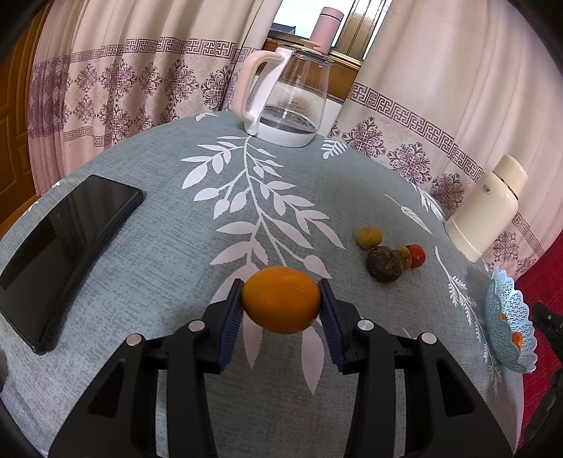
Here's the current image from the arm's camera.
### I need to know which is nearer the camera, the red tomato at (416, 255) or the grey leaf-patterned tablecloth at (176, 247).
The grey leaf-patterned tablecloth is in front.

### Is the orange fruit at (280, 299) further back in the scene than the dark brown fruit at (384, 264)?
no

### In the actual world, the spot at pixel (120, 158) is how far from the red tomato at (416, 255), in centimetres? A rough figure will do.
37 centimetres or so.

